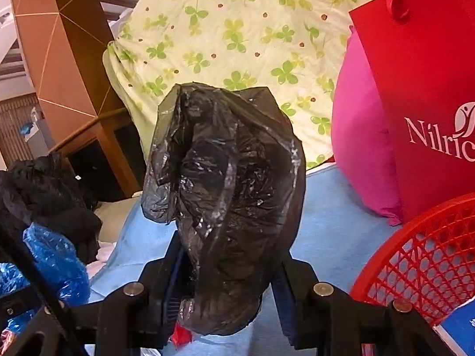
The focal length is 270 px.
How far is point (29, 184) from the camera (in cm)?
82.8
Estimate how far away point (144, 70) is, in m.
1.11
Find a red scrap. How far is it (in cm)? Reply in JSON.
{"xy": [182, 336], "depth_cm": 32.7}
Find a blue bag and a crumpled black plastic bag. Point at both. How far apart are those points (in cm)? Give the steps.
Blue bag: at (53, 261), depth ≈ 18.4 cm
Crumpled black plastic bag: at (225, 190), depth ≈ 8.5 cm
Gap in the image plane ≈ 16.1 cm
Depth gap = 18.4 - 8.5 = 9.9 cm
Total distance = √(gap in the image plane² + depth gap²) = √(16.1² + 9.9²) = 18.9 cm
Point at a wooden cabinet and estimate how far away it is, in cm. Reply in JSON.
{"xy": [58, 41], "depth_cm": 99.0}
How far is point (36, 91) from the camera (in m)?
1.14
